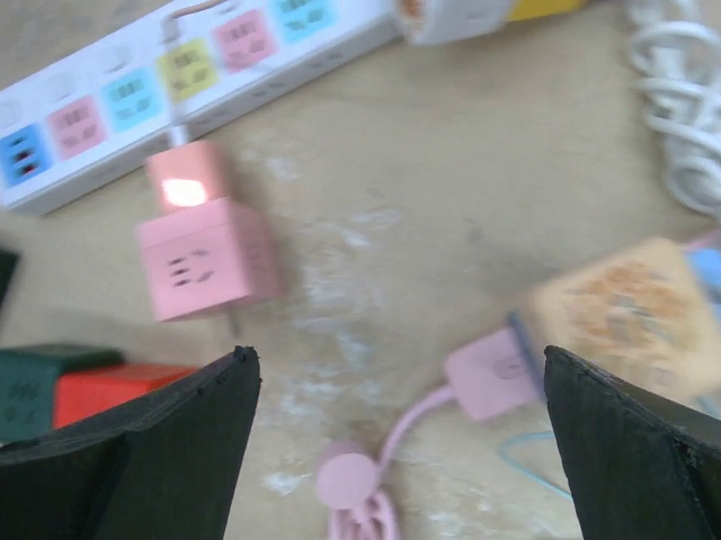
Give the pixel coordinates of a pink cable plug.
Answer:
(491, 371)

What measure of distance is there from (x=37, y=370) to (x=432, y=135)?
11.06 inches

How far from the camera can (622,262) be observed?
161 mm

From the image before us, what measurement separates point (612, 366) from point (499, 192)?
17.3 cm

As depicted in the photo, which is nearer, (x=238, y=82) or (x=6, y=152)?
(x=238, y=82)

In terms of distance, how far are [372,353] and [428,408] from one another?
2.01 inches

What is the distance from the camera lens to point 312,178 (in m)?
0.337

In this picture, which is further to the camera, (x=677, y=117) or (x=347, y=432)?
(x=347, y=432)

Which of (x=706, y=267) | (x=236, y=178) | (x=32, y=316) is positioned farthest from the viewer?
(x=32, y=316)

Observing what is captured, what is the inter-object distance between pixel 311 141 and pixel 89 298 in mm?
195

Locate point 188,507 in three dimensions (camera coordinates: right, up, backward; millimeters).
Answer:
(-34, -48, -101)

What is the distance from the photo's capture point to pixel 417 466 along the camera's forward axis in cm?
31.2

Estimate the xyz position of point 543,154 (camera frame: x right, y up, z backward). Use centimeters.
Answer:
(11.8, 7.5, -30.6)

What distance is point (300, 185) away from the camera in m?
0.339

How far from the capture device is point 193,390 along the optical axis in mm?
106

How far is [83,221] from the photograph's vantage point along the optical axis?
1.215 ft

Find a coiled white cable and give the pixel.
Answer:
(697,124)

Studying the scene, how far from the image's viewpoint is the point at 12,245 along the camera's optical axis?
381mm

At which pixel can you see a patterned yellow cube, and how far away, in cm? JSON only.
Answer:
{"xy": [633, 315], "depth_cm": 15.8}

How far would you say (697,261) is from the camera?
0.221 metres
